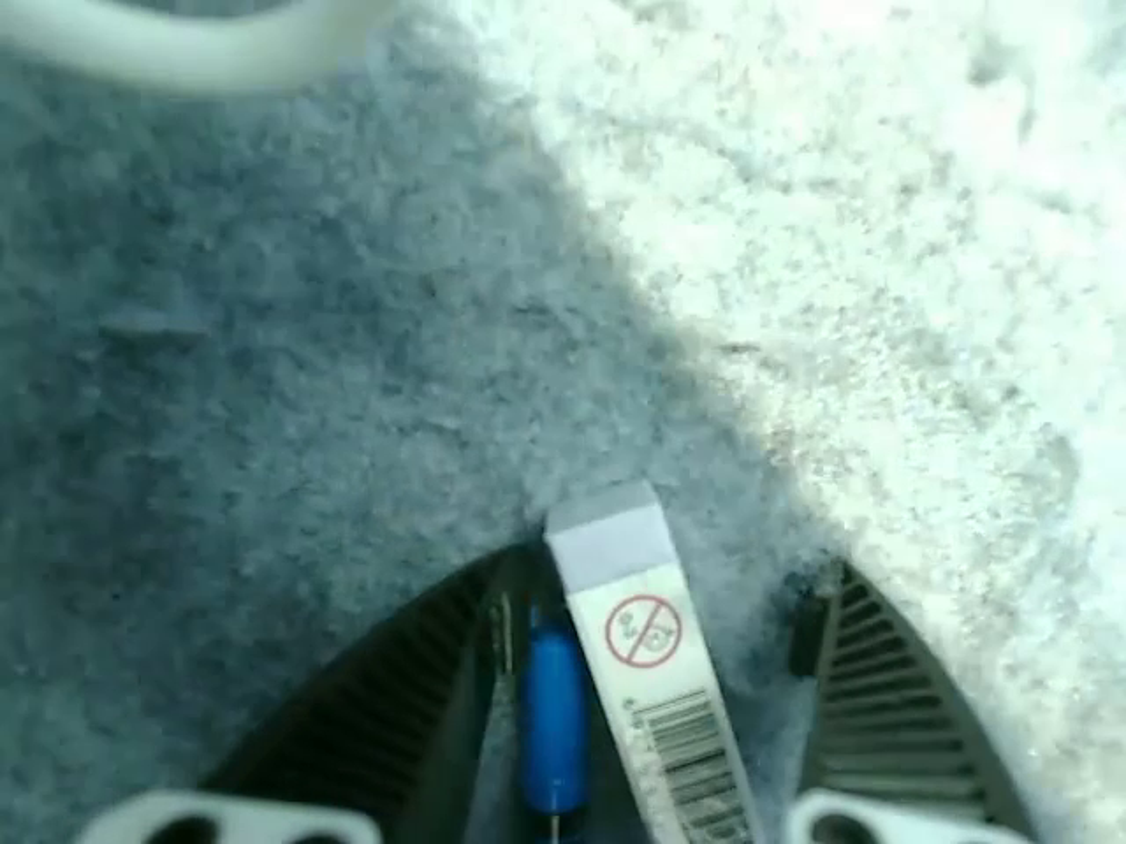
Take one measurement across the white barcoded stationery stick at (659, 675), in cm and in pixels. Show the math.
Physical size ≈ 1.5 cm
Edge pixels: (598, 697), (710, 659)
Size in the image = √((710 − 598)² + (697 − 659)²) = 118 px
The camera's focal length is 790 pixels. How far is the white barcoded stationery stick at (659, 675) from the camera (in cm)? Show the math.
Depth = focal length × physical size / size in the image = 790 × 1.5 / 118 = 10.0 cm
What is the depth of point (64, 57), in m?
0.103
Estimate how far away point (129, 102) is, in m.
0.104
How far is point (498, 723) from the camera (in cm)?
11.7
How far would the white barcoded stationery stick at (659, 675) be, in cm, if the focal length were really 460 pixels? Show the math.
Depth = focal length × physical size / size in the image = 460 × 1.5 / 118 = 5.8 cm
